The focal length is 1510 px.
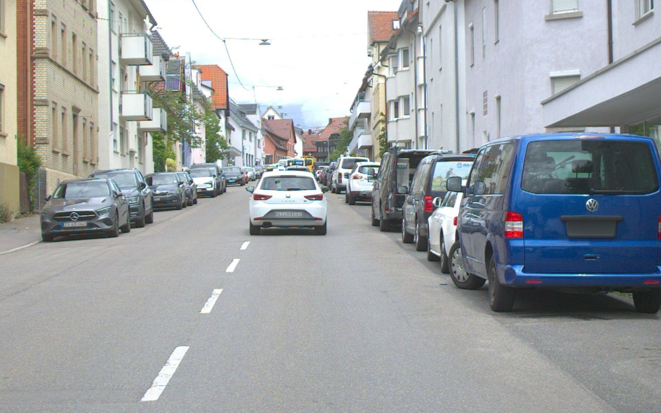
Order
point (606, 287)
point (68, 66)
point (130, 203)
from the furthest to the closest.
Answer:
point (68, 66)
point (130, 203)
point (606, 287)

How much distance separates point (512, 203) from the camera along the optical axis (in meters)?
16.0

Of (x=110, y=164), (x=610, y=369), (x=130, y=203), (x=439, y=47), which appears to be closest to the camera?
(x=610, y=369)

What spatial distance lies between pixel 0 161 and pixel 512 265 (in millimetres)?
28061

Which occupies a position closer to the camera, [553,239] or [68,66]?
[553,239]

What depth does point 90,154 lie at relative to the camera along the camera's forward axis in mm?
59601

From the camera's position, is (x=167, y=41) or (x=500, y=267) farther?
(x=167, y=41)

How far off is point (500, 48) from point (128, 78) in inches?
1150

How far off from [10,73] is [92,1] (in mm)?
17394

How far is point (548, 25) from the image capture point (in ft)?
133

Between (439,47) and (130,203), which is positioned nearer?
(130,203)

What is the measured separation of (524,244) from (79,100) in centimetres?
4230

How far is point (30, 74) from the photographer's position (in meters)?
46.4

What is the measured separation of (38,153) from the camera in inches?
1937

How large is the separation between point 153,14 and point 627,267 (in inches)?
2587

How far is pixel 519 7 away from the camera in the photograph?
43.8m

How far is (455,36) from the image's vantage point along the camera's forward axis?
61485mm

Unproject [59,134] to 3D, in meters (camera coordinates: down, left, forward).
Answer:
(-2.48, 9.39, 52.30)

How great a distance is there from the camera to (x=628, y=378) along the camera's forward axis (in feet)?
37.1

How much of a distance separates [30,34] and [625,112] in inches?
977

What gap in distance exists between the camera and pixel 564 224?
15748 mm

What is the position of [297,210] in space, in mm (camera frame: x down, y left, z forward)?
(93, 723, 32912)

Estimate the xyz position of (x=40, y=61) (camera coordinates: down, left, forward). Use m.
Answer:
(-4.99, 10.03, 52.29)
